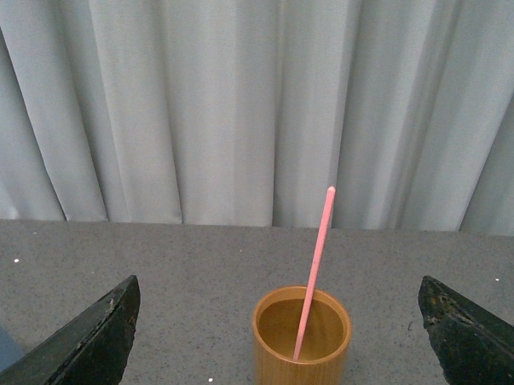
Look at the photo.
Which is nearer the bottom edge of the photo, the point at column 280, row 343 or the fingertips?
The point at column 280, row 343
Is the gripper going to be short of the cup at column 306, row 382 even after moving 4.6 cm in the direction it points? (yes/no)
Yes
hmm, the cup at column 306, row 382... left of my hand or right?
Right
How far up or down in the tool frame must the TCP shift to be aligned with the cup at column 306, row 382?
18.1 cm down
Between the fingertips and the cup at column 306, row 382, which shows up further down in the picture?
The cup at column 306, row 382
